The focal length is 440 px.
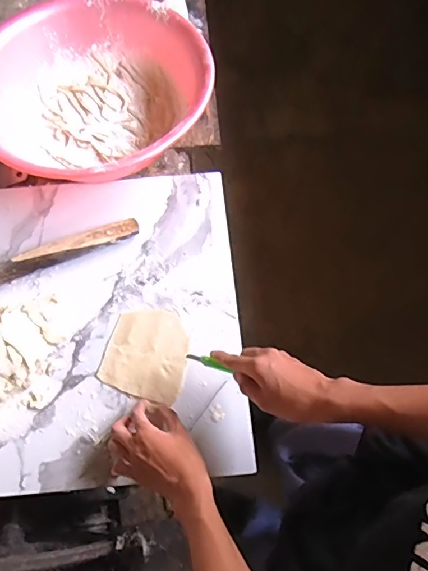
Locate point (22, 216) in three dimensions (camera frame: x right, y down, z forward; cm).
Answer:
(-32.8, -11.9, 74.7)

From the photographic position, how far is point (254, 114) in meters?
1.917

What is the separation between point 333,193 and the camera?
2.017 metres

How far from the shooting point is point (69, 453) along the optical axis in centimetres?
60.3

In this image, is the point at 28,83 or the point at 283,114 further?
the point at 283,114

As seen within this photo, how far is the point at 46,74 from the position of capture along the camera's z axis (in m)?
0.849

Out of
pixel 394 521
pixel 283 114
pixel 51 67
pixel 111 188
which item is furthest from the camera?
pixel 283 114

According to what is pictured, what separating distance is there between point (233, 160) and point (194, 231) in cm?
133.6

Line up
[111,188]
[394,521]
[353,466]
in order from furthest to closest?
[111,188] → [353,466] → [394,521]

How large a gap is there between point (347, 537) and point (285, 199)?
1.731 meters

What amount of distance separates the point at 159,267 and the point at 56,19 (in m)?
0.520

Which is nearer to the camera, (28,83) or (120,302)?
(120,302)

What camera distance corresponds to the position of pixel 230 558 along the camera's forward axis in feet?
1.444

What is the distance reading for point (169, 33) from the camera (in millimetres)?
800

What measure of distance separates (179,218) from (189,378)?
10.70 inches

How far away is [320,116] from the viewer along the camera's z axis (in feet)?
6.090

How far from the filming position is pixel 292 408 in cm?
49.5

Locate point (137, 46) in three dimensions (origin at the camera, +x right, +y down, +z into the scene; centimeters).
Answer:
(-14.9, -46.7, 85.4)

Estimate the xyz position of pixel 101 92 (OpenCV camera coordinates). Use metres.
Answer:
(-0.220, -0.378, 0.855)

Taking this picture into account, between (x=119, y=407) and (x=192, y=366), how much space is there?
11.9 cm

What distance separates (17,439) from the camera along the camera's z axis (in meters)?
0.607

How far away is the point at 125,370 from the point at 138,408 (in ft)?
0.247

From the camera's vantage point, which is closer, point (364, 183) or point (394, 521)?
point (394, 521)
